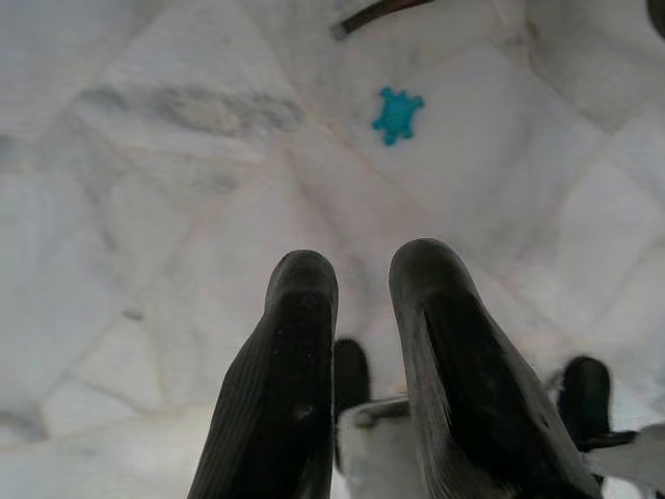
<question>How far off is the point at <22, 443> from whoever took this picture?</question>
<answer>65.3 centimeters</answer>
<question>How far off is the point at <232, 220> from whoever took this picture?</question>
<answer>67.4 centimeters</answer>
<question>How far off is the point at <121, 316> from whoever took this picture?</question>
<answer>66.8 centimeters</answer>
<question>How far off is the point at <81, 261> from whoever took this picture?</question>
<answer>68.1 centimeters</answer>
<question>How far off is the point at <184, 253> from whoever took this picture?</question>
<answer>67.3 centimeters</answer>
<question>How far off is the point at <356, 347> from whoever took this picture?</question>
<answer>64.5 centimeters</answer>
